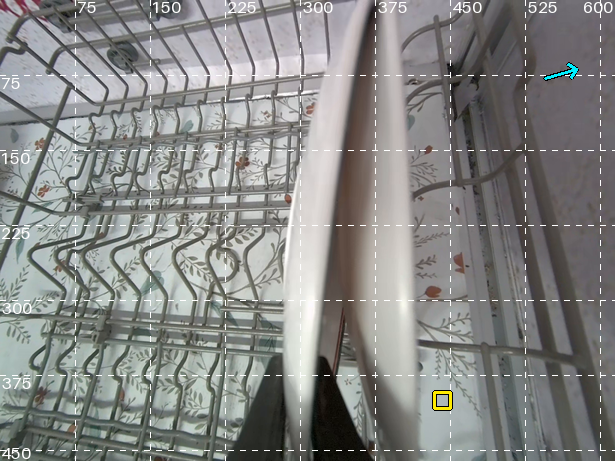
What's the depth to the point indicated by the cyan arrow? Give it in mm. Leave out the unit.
177
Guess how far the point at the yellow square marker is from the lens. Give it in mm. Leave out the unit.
183
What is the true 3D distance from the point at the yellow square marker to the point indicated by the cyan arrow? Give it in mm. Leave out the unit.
229
